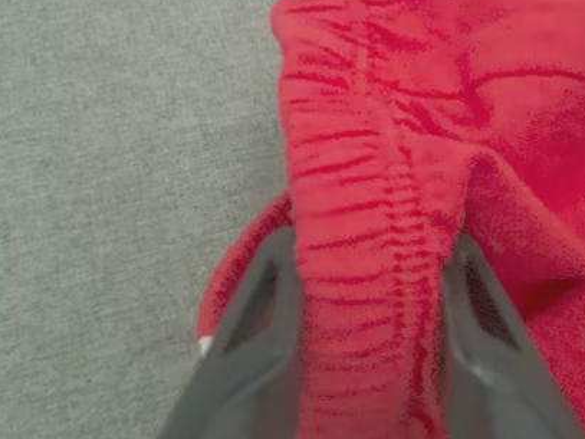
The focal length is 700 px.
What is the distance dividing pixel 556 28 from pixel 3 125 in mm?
139

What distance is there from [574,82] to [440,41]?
2.7 centimetres

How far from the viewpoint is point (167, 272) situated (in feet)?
0.53

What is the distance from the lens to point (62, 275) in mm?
162

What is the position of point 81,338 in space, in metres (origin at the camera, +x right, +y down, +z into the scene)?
(-0.046, 0.026, 0.154)

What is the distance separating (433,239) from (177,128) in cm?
10.3

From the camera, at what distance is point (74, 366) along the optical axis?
0.494 feet

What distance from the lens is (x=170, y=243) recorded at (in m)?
0.17

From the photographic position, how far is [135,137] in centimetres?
18.4

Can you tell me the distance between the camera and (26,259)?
0.539ft

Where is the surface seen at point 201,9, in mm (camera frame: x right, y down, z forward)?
(-27, -63, 212)

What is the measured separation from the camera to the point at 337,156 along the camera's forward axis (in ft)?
0.35

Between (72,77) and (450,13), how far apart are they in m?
0.11

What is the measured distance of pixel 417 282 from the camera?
0.10 meters

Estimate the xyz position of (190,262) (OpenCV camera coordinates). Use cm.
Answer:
(-2.3, 1.0, 16.4)

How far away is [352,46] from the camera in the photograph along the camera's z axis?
0.12 metres

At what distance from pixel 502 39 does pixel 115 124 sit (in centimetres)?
10.4
